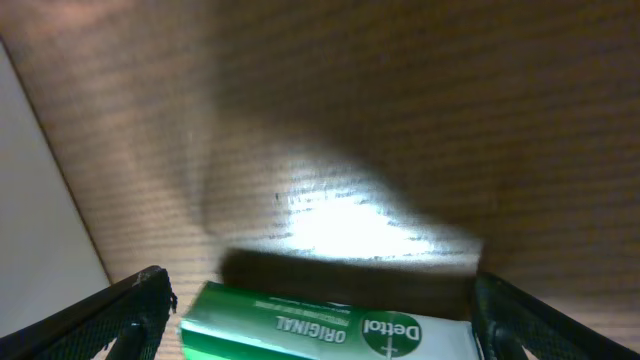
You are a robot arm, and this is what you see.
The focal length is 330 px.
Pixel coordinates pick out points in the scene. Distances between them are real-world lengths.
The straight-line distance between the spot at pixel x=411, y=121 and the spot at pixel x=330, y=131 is 22 millimeters.
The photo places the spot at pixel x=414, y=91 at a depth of 81 millimeters.
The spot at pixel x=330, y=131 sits 90 millimeters from the camera.
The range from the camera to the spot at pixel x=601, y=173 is 78 millimeters.
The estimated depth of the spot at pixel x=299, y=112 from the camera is 90 millimeters.
